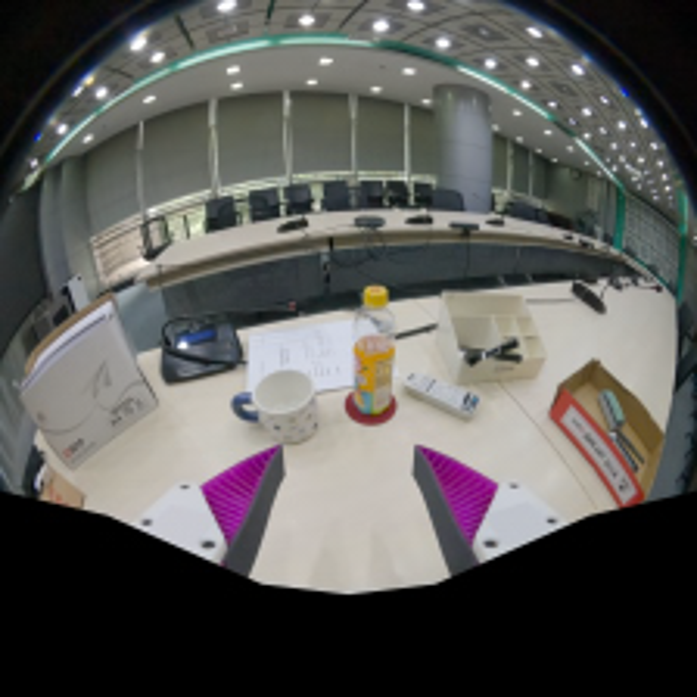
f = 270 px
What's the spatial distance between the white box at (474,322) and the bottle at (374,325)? approx. 290 mm
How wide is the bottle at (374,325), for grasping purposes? approx. 51 mm
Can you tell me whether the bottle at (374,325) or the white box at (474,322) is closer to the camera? the bottle
